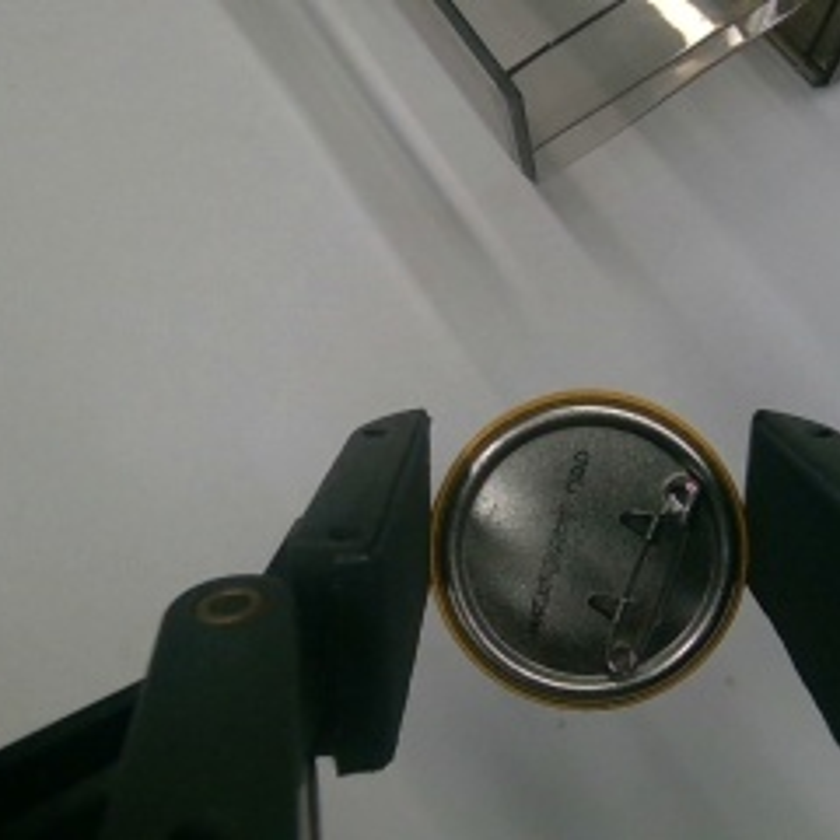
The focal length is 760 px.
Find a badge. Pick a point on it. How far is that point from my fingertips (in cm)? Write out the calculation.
Where the fingertips would meet: pixel (584, 464), depth: about 11.2 cm
Badge: pixel (589, 547), depth: about 8.6 cm
Forward = object depth - fingertip depth = 8.6 - 11.2 = -2.6 cm
Right of the fingertips: about -0.1 cm
Down from the fingertips: about 0.8 cm
Total distance = sqrt(forward^2 + right^2 + down^2) = sqrt((-2.6)^2 + (-0.1)^2 + 0.8^2) = 2.7 cm
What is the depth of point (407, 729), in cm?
15.4
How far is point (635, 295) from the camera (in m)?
0.181
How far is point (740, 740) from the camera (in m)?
0.153
